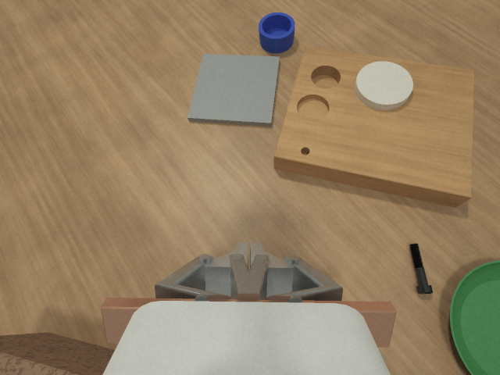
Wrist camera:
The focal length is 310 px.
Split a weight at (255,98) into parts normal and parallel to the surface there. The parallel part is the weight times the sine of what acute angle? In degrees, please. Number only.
0
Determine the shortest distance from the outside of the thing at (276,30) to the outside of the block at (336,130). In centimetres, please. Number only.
2
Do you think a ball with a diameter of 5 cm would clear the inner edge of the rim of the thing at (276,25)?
no
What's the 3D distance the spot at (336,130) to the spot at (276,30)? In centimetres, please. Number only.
14
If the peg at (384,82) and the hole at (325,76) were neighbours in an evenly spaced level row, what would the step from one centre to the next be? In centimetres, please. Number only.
5
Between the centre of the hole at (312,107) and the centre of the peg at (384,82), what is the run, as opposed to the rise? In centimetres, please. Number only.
6
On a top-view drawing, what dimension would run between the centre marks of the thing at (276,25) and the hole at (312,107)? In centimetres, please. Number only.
10
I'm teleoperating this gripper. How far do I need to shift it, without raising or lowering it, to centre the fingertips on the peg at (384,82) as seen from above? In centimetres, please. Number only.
18
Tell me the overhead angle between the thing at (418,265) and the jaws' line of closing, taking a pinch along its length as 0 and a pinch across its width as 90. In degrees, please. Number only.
87
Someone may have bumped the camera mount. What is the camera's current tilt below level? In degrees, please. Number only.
67
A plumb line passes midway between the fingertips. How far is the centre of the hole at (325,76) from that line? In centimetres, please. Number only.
17
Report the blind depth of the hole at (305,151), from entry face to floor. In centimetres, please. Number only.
1
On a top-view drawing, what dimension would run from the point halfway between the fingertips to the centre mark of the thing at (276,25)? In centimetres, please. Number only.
23
